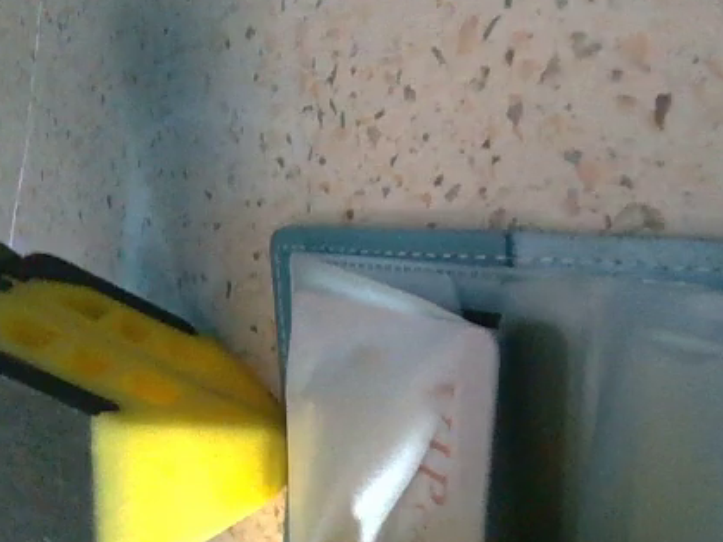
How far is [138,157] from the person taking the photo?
18.5 cm

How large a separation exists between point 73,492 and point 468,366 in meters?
0.071

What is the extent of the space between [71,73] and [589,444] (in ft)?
0.652

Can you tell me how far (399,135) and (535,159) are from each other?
0.026 m

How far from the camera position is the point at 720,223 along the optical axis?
6.9cm

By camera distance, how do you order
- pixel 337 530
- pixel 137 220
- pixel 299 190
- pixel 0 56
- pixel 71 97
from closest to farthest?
pixel 337 530 → pixel 299 190 → pixel 137 220 → pixel 71 97 → pixel 0 56

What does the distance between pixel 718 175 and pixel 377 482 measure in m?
0.058

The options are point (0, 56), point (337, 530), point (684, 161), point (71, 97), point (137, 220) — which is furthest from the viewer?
point (0, 56)

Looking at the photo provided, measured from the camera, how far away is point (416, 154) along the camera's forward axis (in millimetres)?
103

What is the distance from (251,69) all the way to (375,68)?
0.038 m

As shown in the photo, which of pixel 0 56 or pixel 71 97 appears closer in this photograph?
pixel 71 97

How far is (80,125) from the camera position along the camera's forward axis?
8.61 inches

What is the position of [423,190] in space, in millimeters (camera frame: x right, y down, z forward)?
(9, -12, 103)

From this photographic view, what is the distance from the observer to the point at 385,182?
109 mm

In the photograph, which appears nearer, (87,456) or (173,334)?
(87,456)

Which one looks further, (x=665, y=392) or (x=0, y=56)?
(x=0, y=56)

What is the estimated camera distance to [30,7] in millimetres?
246

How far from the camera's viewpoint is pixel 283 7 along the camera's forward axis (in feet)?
0.416

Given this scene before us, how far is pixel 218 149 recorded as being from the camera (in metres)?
0.151

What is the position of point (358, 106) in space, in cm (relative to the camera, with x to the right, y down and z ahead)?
(0.0, -2.7, 11.3)

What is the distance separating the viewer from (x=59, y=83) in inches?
9.02

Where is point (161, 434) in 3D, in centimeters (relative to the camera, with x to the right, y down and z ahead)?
(-3.3, 2.7, 11.3)

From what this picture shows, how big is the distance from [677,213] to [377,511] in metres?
0.056
